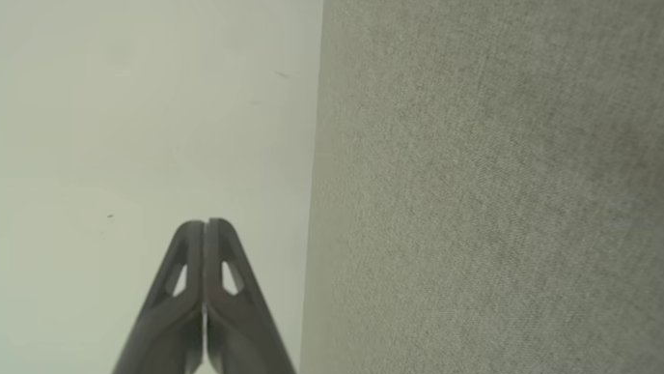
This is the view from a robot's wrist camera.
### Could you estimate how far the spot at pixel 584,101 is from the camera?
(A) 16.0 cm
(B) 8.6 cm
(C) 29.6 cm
(A)

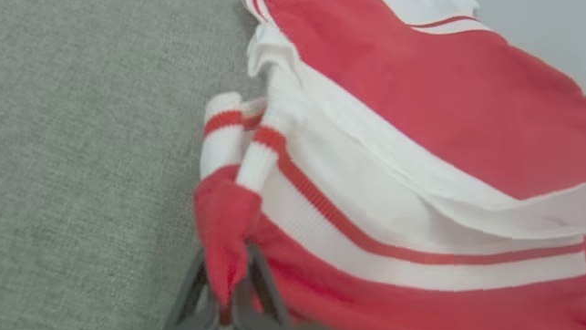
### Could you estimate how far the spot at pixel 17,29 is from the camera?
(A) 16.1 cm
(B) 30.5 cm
(A)

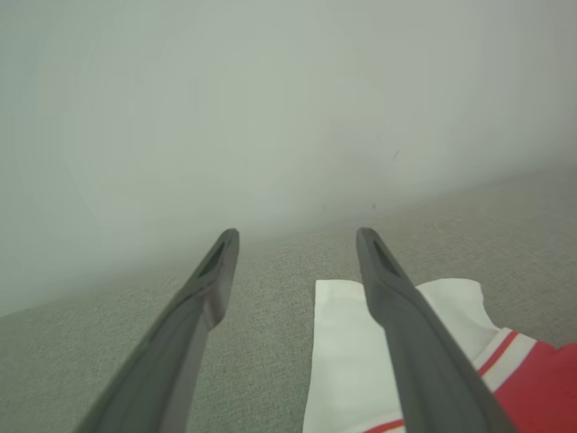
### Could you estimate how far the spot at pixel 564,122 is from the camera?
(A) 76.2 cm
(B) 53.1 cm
(B)

